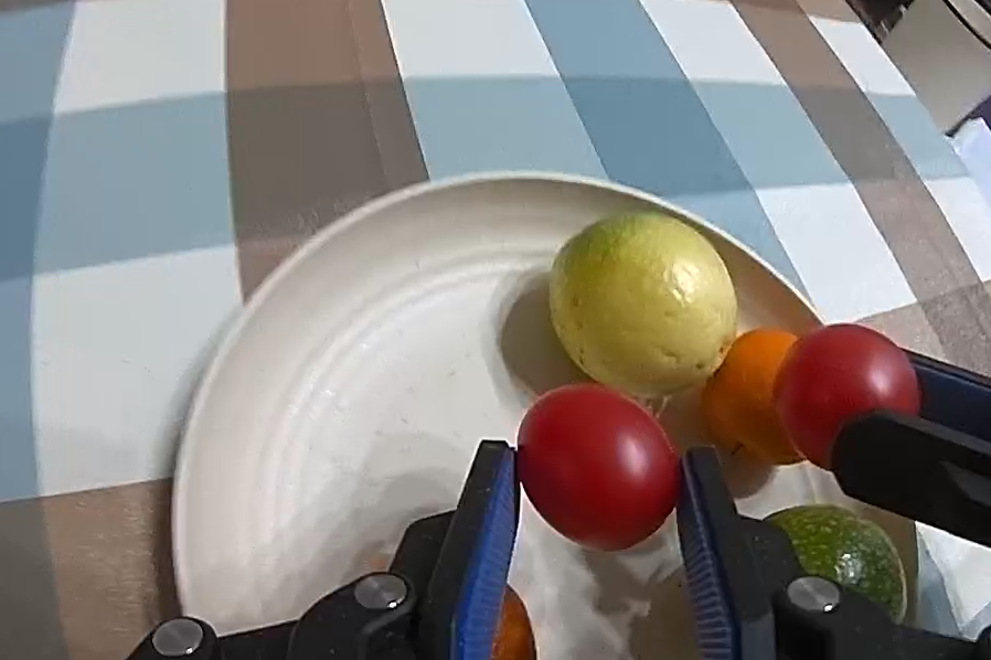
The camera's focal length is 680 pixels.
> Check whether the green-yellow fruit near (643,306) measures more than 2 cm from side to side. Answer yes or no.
Yes.
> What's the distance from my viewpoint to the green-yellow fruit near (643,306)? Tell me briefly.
About 16.2 cm.
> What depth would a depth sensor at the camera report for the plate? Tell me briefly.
Roughly 17.2 cm.
